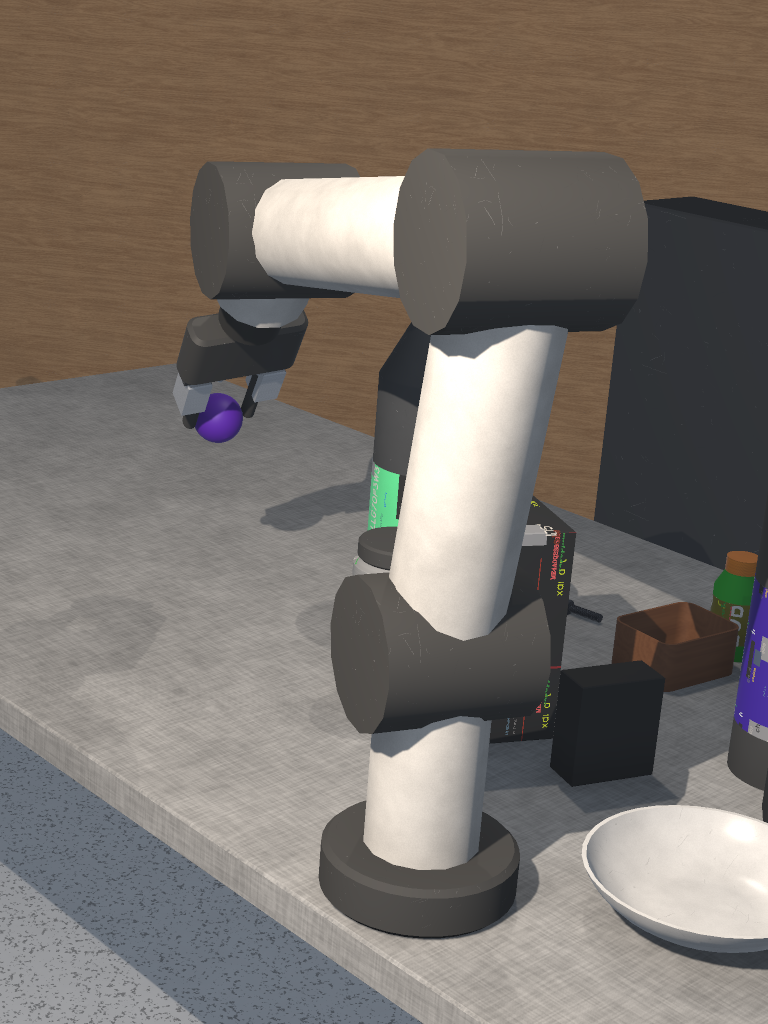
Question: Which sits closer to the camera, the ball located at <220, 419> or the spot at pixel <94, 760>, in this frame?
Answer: The spot at pixel <94, 760> sits closer.

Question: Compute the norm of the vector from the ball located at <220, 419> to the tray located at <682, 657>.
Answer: Best guess: 0.44 meters.

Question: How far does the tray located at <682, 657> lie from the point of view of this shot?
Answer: Roughly 1.47 meters.

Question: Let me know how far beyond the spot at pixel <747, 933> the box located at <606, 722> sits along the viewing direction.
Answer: The box located at <606, 722> sits 0.17 meters further back.

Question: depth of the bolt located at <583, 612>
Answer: Its depth is about 1.61 meters.

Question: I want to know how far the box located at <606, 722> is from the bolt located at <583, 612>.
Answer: Looks like 0.32 meters.

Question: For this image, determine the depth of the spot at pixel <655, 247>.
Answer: Estimated at 3.32 meters.

